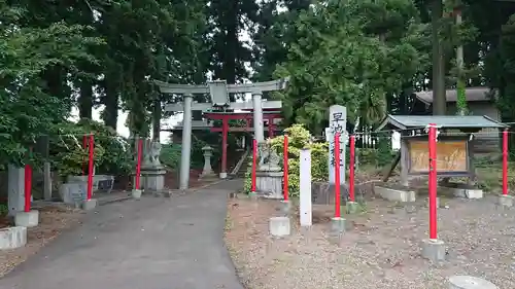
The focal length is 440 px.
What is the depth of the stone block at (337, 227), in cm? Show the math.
Endpoints: (338, 217), (338, 234)
True size ≈ 30.7 cm
Size in the image = 234 − 217 = 17 px
Distance = focal length × true size ÷ size in the image = 440 × 30.7 ÷ 17 = 794.6 cm
